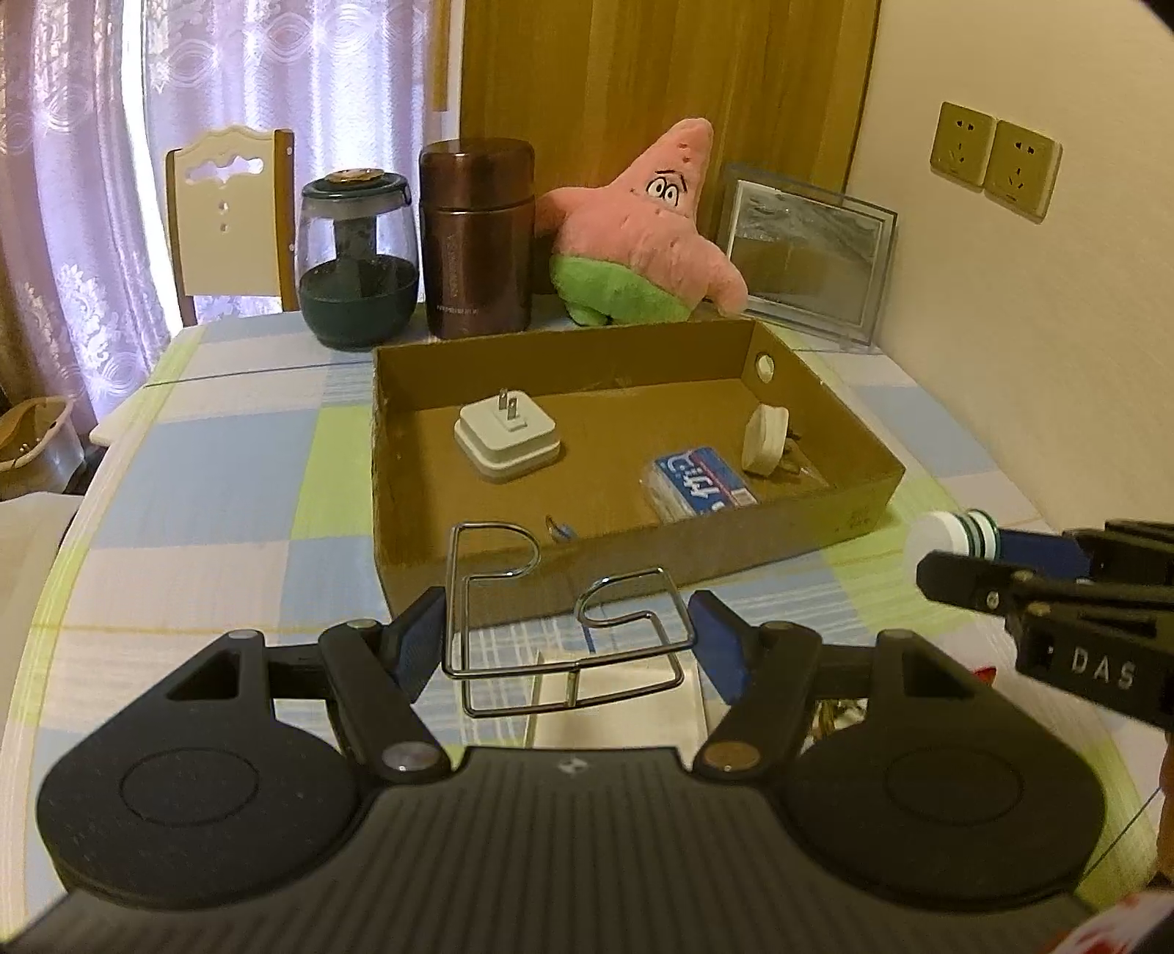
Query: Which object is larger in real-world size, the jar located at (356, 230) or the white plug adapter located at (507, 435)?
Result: the jar
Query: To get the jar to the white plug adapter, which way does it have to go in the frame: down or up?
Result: down
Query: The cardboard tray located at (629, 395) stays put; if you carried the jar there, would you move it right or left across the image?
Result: right
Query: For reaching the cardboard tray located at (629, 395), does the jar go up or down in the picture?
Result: down
